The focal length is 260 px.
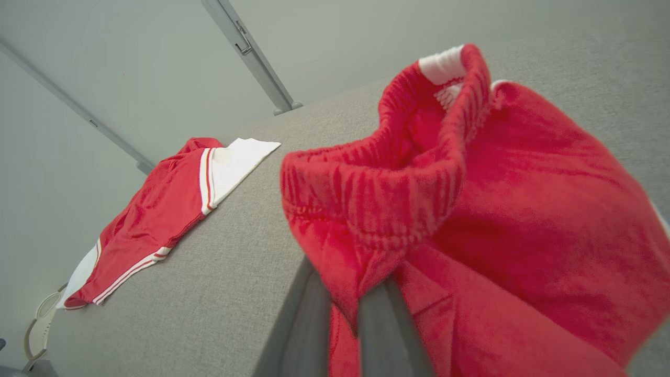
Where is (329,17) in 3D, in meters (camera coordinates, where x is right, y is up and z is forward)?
(-0.011, 0.366, 0.555)

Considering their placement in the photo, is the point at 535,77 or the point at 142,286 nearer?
the point at 535,77

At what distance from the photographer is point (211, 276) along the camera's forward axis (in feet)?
0.816

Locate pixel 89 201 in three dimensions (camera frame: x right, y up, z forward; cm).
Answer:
(-97.9, -6.1, 99.9)

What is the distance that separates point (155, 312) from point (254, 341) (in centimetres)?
14.8

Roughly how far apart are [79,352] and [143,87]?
2.649 feet

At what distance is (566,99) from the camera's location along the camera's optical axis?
0.644ft

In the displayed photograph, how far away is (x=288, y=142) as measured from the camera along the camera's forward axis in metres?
0.345

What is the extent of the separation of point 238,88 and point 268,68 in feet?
0.410

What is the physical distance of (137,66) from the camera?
0.770 m

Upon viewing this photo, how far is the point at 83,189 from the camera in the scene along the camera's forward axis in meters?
0.984

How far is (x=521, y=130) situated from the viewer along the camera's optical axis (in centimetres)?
11.0

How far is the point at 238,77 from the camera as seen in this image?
28.68 inches

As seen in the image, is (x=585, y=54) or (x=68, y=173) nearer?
(x=585, y=54)

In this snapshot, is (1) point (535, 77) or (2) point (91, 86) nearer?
(1) point (535, 77)

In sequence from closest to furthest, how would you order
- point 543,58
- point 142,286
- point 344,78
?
point 543,58
point 142,286
point 344,78

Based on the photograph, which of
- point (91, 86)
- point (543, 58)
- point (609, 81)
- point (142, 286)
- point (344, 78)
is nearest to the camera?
point (609, 81)

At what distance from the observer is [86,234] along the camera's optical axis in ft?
3.260

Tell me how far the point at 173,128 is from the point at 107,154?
1.167ft

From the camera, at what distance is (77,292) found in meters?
0.344

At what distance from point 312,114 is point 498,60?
0.763 ft

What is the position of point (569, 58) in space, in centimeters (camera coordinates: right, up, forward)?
(21.3, 11.6, 22.5)

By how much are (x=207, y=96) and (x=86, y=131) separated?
614 millimetres
